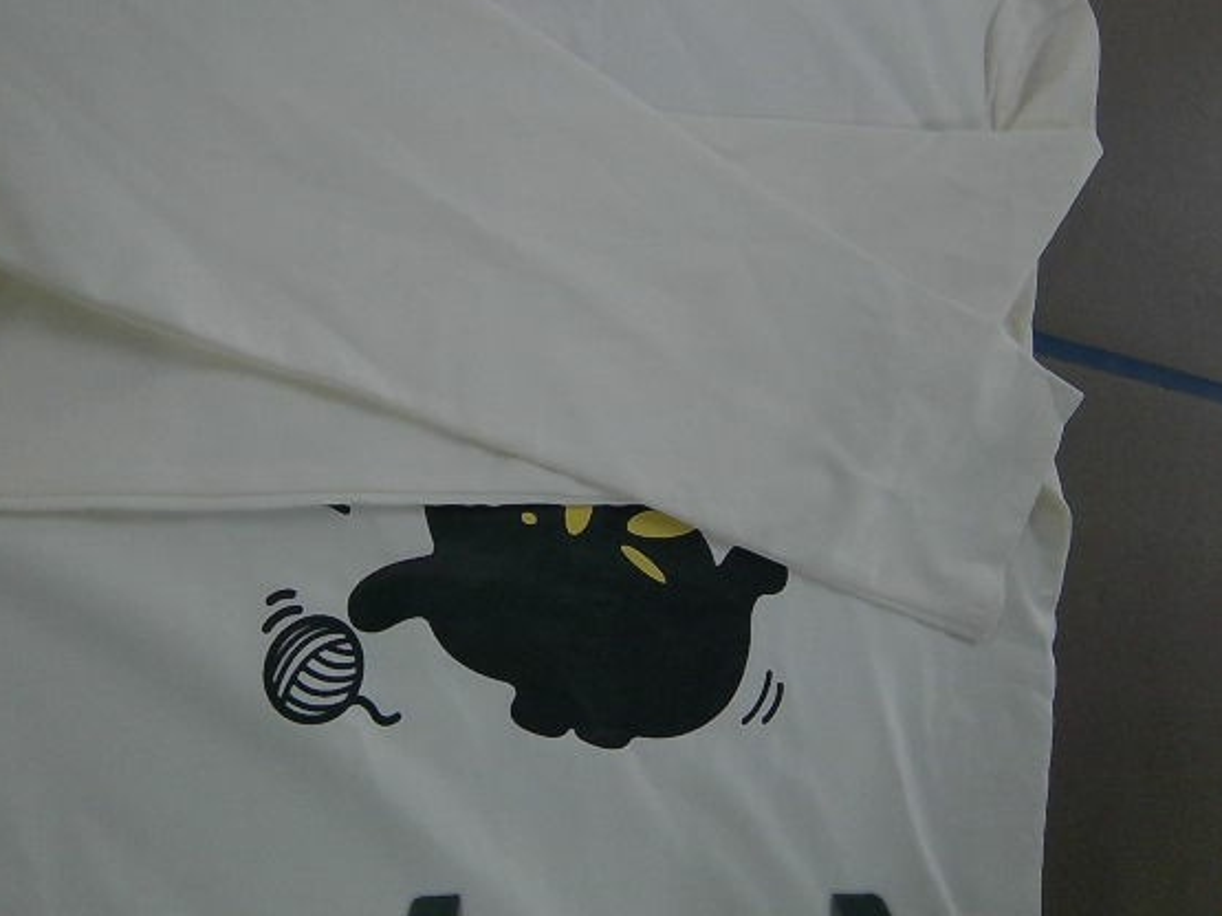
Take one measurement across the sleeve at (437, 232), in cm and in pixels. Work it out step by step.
Physical span ≈ 13.9 cm
Edges: (373, 403), (516, 23)
Apparent span = sqrt((516 - 373)^2 + (403 - 23)^2) = 406 px
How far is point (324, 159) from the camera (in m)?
0.316
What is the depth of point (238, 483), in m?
0.300
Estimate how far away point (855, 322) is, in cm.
40.3
